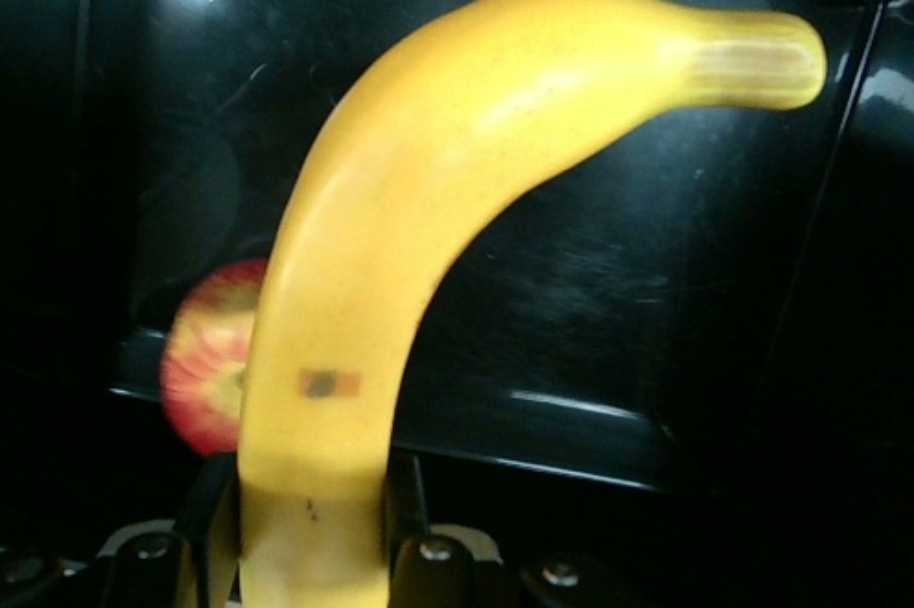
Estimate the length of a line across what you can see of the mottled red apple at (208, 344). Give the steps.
Actual size ≈ 6.7 cm
Opposite edges: (191, 448), (221, 268)
Size in the image = √((221 − 191)² + (448 − 268)²) = 182 px
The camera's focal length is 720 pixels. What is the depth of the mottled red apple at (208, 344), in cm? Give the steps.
Distance from the camera = focal length × actual size / size in the image = 720 × 6.7 / 182 = 26.5 cm
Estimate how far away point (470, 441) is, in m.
0.312
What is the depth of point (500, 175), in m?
0.129
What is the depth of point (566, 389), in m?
0.304
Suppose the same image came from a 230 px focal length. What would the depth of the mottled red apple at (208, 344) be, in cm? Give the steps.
Distance from the camera = focal length × actual size / size in the image = 230 × 6.7 / 182 = 8.5 cm
